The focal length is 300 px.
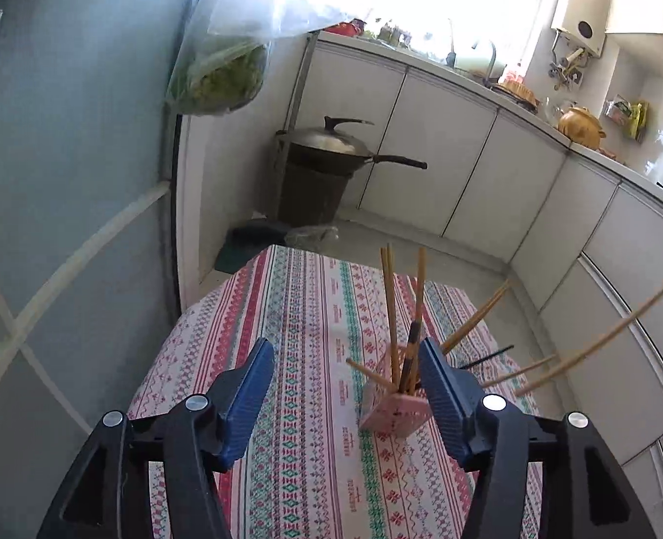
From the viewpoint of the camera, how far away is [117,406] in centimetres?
29.4

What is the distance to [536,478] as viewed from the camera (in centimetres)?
28.9

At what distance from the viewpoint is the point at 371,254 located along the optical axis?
120.2cm

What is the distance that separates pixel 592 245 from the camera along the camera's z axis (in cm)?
77.5

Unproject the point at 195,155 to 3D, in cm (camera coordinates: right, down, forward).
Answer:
(-18.1, -14.9, 35.0)

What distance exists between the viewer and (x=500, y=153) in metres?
1.046

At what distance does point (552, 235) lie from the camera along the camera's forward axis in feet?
3.359

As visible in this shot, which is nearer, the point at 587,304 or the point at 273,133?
the point at 587,304

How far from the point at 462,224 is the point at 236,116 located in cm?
104.2

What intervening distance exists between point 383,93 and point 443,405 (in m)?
1.178

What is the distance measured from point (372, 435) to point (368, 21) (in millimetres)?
1836

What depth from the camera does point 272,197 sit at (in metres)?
1.064

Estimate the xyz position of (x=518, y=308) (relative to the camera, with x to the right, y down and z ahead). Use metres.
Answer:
(0.844, 0.178, 1.174)

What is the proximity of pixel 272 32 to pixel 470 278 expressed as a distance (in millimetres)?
1300

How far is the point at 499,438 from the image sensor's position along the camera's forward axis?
0.058 metres

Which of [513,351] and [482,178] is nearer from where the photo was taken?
[513,351]

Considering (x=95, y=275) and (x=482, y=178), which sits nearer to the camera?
(x=95, y=275)
